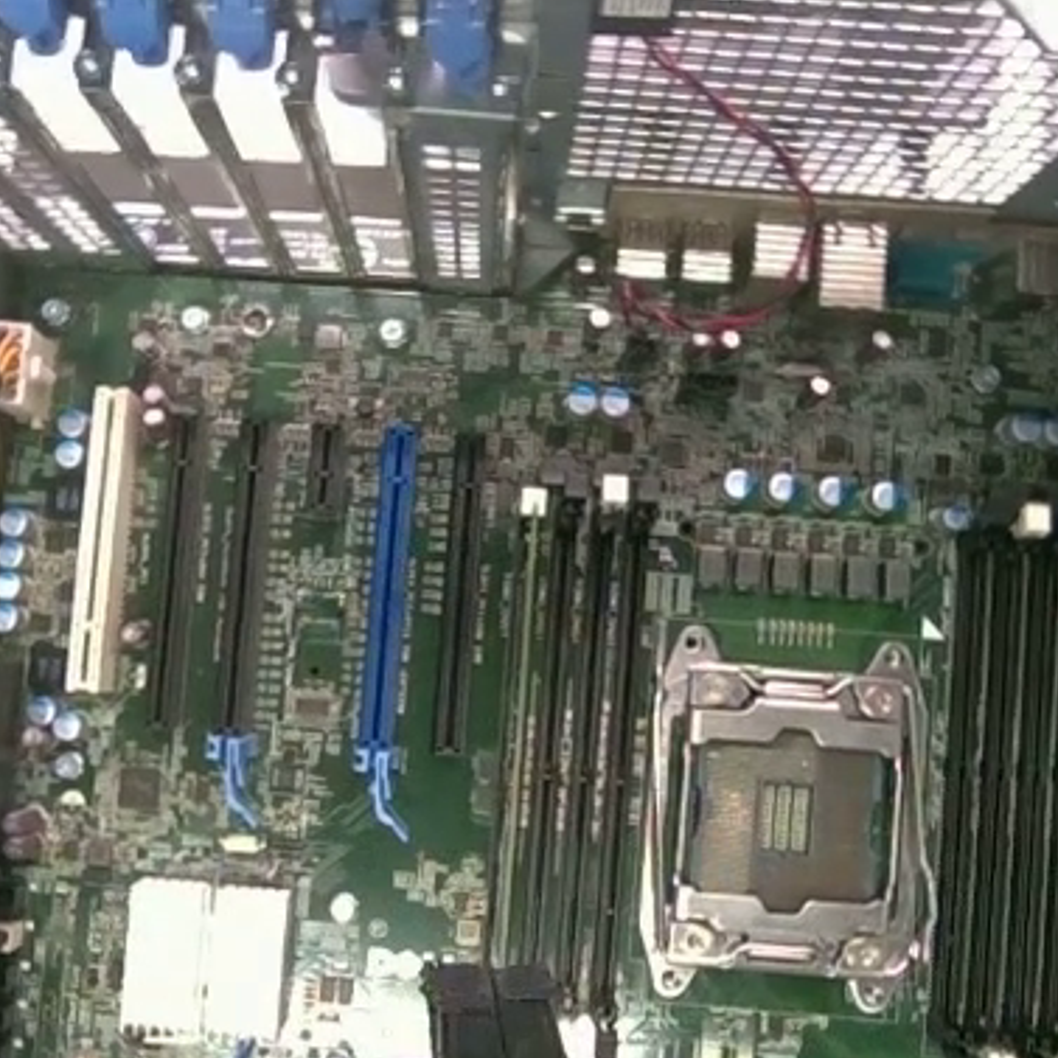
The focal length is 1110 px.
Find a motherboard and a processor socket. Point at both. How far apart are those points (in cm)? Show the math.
Motherboard: at (635, 655), depth ≈ 31.2 cm
Processor socket: at (784, 829), depth ≈ 30.8 cm
Difference in the image plane ≈ 6.3 cm
Depth difference = 31.2 − 30.8 = 0.4 cm
Total distance = √(difference in the image plane² + depth difference²) = √(6.3² + 0.4²) = 6.3 cm
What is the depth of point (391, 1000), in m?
0.31
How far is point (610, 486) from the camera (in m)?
0.30
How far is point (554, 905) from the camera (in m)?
0.31
